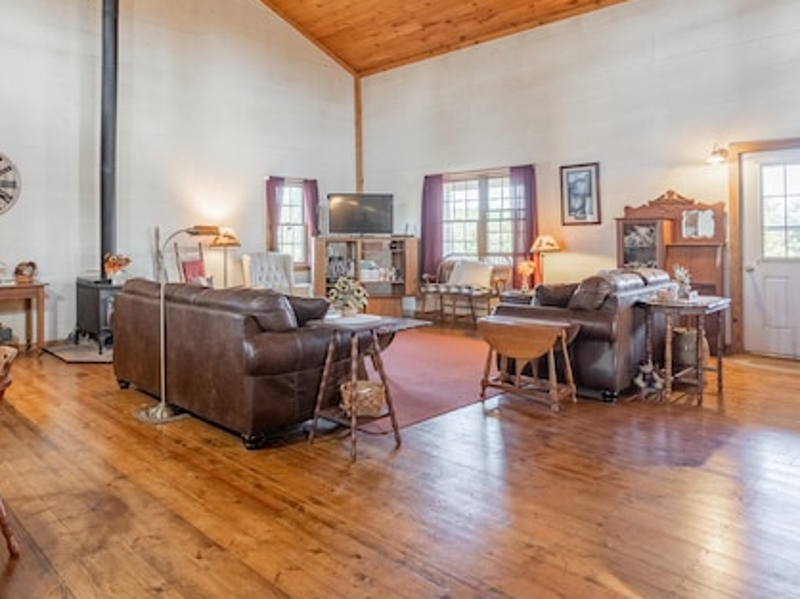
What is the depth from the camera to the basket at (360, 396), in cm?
375.8
